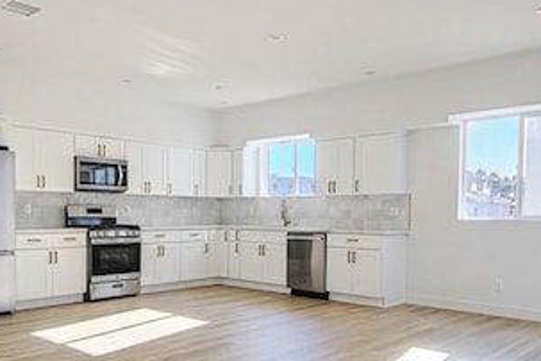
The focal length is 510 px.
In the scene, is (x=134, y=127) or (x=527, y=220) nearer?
(x=527, y=220)

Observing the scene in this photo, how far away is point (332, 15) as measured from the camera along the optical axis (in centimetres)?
463

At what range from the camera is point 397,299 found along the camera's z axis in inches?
266

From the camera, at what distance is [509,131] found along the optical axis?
6319 millimetres

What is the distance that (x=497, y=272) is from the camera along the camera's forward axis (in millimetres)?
6173

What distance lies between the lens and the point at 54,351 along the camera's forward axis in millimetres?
4121

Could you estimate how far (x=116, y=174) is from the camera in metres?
7.04

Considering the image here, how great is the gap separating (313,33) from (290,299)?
3.67m

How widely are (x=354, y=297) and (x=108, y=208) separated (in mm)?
3653

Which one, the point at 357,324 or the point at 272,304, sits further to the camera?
the point at 272,304

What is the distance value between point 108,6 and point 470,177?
184 inches

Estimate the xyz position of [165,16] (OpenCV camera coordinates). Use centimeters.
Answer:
(-95, -143, 455)

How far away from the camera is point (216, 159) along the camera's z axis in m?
8.62

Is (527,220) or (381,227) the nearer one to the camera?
(527,220)

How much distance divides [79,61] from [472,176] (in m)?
4.91

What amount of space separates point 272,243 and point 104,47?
148 inches

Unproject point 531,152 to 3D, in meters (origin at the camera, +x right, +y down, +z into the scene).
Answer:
(2.90, -0.29, 6.15)

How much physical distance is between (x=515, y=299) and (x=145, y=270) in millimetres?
4688

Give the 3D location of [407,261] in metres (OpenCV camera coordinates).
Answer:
(1.78, 1.10, 6.92)

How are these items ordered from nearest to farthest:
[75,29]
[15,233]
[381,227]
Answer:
[75,29] < [15,233] < [381,227]

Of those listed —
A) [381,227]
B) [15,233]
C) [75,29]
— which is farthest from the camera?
[381,227]

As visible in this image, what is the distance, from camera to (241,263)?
8.01 m

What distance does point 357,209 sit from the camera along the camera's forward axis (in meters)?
7.47
